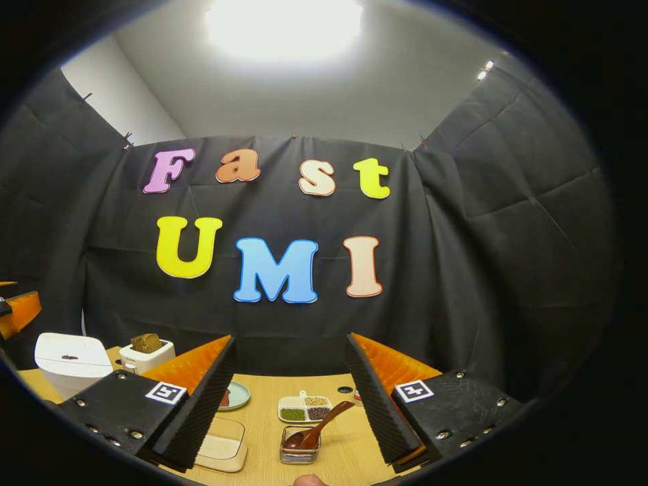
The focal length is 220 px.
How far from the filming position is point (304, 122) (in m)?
2.223

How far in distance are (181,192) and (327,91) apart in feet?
6.199

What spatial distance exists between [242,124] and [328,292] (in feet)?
8.209

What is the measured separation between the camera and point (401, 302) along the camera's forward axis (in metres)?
0.919

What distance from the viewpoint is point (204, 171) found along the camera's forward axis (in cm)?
94.9

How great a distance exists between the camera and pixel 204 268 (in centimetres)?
84.1

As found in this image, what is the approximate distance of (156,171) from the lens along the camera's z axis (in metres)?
0.884

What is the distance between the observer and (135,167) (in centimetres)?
86.3

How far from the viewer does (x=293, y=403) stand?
1.607ft

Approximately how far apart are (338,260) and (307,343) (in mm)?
429

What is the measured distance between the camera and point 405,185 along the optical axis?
1.157m

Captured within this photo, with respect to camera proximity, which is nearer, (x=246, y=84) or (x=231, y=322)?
(x=231, y=322)

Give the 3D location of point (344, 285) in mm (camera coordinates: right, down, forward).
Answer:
(93, 209, 926)

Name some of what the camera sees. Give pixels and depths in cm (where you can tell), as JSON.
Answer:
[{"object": "brown wooden spoon", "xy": [320, 425]}, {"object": "wooden table", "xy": [343, 459]}, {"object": "small green plate", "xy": [233, 395], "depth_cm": 48.0}, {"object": "clear chopstick holder", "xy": [298, 453]}, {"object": "cooker", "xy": [71, 361]}]

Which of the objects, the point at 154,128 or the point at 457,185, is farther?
the point at 154,128

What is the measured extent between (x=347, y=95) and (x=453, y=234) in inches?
76.61

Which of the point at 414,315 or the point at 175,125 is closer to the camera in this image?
the point at 414,315

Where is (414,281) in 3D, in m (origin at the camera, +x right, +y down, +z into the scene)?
(0.417, 0.196, 0.921)
